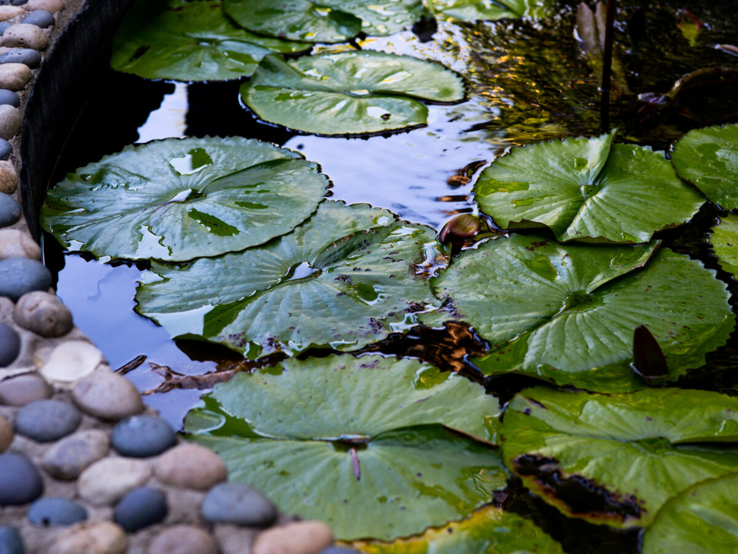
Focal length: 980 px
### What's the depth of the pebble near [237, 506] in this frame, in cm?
71.3 centimetres

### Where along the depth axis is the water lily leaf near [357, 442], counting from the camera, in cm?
85.9 centimetres

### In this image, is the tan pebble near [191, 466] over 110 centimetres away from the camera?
No

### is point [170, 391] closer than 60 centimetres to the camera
No

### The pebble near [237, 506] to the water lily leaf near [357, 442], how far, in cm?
17.0 centimetres

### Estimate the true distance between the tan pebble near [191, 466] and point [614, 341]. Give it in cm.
44.3 centimetres

